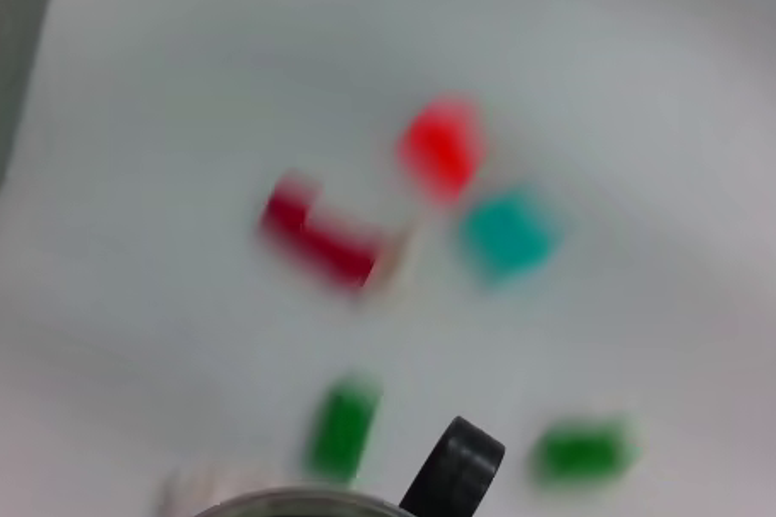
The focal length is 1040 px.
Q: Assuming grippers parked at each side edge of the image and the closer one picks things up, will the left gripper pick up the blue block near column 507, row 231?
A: No.
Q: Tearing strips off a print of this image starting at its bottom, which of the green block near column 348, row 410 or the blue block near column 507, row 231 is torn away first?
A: The green block.
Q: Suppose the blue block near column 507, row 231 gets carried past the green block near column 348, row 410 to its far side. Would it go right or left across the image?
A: Left.
